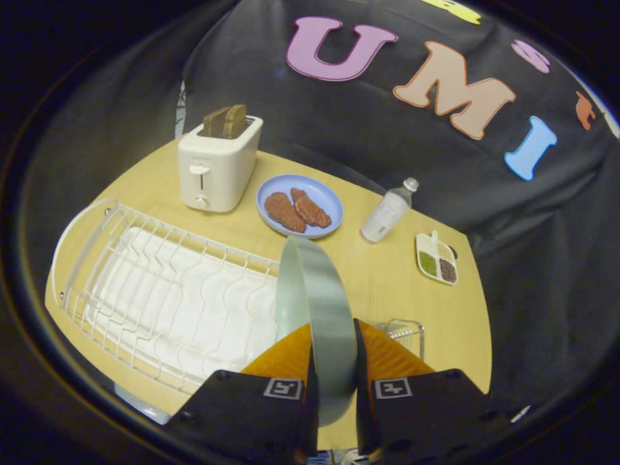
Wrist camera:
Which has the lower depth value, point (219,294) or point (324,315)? Point (324,315).
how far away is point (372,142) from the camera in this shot Around 24.0 inches.
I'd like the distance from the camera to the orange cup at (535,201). This photo doesn't show any orange cup.
